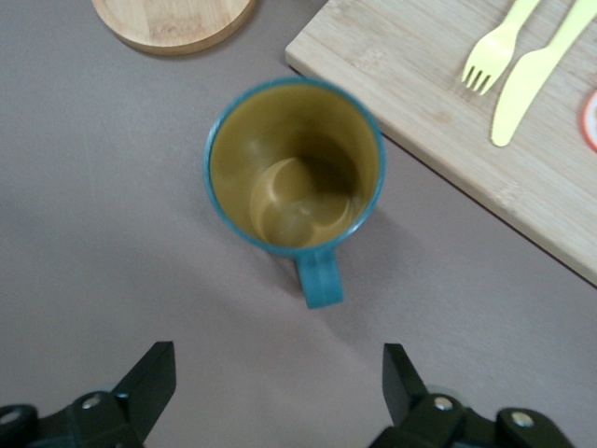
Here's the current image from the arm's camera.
the handle at (320, 278) depth value = 7 inches
Own-frame vertical fingertip shift toward the handle at (320, 278) = up
left or right from the fingertips to the handle at (320, 278) = right
